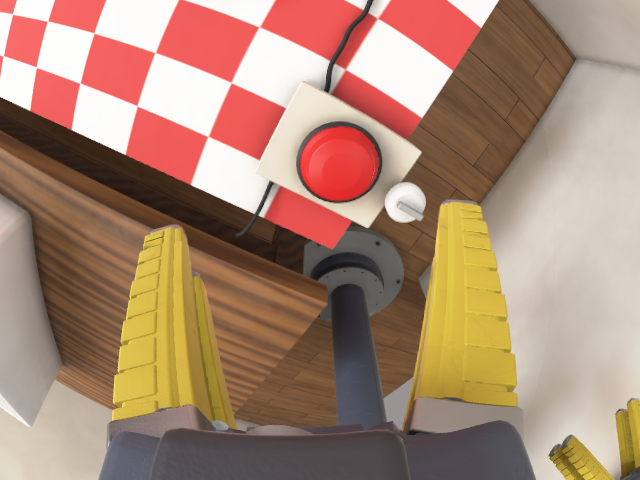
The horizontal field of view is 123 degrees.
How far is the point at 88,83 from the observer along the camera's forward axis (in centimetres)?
28.5

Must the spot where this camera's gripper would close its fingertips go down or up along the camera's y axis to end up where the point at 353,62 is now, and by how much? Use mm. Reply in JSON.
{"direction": "up", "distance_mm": 209}

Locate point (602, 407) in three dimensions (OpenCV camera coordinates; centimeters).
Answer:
(68.6, 40.7, 40.3)

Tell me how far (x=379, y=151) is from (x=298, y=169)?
0.299 ft

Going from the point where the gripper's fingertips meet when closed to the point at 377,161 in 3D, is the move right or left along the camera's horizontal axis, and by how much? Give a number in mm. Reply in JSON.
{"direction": "right", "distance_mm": 66}

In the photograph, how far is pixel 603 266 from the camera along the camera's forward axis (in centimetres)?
56.0

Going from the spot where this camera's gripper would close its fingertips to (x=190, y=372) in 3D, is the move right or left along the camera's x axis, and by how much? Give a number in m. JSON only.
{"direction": "left", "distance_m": 0.030}

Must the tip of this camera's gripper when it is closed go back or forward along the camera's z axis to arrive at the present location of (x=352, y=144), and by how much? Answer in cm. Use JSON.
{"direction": "forward", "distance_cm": 14.0}

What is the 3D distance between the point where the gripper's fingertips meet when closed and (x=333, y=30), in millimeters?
275

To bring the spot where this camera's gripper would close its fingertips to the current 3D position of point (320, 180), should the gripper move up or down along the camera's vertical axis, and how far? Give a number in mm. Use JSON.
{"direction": "up", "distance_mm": 66}

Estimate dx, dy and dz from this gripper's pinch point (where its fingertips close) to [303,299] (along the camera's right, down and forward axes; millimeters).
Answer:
(-24, 96, 348)

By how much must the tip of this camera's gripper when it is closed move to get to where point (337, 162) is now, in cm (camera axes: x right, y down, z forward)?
(2.1, -8.2, 14.6)

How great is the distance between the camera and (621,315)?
1.510 feet

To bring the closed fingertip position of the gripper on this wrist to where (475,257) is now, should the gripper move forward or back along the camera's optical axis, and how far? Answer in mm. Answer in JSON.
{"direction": "back", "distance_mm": 55}

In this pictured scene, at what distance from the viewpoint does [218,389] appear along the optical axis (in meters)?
0.092

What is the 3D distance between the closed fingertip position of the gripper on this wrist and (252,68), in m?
0.266

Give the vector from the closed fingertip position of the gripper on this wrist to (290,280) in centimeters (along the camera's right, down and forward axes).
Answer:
(-4.6, 6.4, 35.2)

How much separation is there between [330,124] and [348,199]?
88 millimetres

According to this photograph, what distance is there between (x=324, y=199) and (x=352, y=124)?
9.2cm

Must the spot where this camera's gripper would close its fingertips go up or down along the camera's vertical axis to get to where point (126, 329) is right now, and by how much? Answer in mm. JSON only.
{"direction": "down", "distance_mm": 24}
